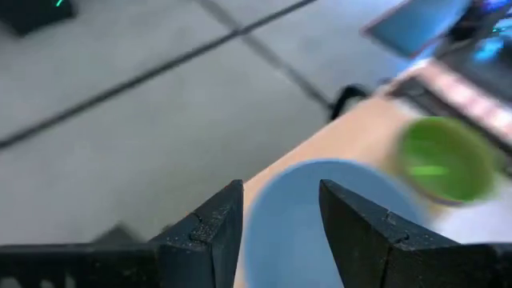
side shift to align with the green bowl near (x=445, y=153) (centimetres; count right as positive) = +25.1
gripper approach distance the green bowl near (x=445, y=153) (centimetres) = 23.9
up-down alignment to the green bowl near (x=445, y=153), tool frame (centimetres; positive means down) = +7.6
